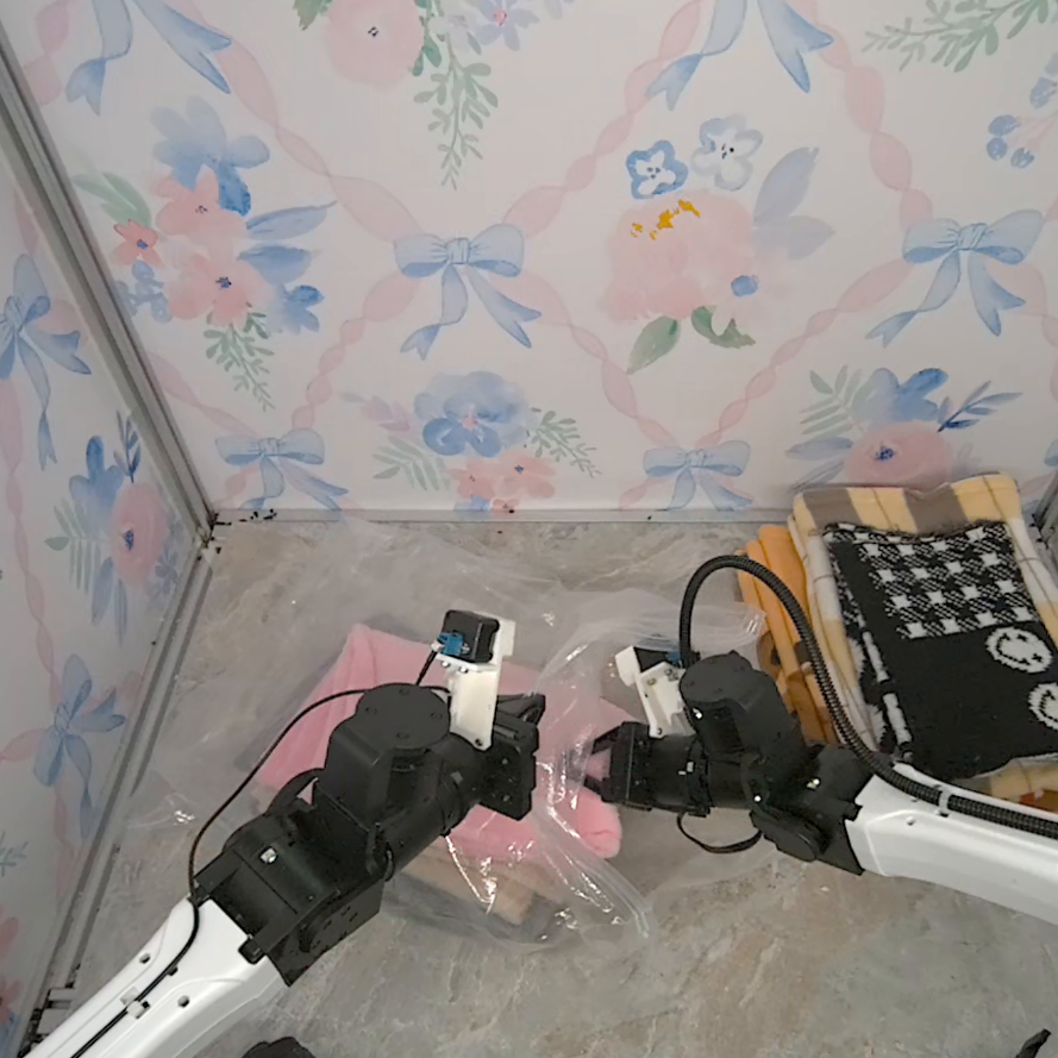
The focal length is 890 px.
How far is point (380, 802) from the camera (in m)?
0.521
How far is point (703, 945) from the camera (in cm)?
87.3
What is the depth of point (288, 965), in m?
0.486
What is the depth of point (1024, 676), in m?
0.908
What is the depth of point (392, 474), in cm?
122.6
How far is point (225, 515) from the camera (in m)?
1.265
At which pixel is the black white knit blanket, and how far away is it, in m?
(882, 571), 1.009 m
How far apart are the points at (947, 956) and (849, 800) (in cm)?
38.3
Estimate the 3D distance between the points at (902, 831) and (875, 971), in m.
0.367
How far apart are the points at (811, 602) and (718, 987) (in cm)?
44.7
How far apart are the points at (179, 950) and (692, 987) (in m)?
0.526
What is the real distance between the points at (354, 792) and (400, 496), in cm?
78.9
